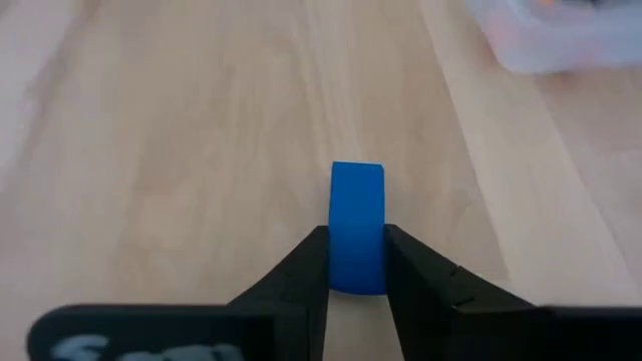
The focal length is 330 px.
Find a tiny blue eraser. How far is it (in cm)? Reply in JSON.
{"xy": [357, 195], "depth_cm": 11.6}
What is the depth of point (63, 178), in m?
0.129
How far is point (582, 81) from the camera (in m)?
0.167
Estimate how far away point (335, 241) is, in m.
0.108
